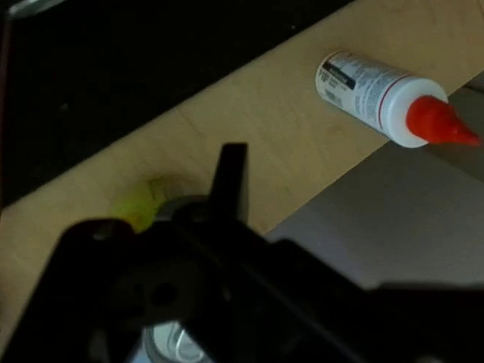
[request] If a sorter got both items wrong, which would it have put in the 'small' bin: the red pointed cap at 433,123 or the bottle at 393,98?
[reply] the bottle
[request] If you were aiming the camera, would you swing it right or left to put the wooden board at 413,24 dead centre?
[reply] right
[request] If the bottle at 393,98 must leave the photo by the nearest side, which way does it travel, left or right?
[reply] right
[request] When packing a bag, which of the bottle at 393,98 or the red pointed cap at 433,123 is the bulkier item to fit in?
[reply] the bottle
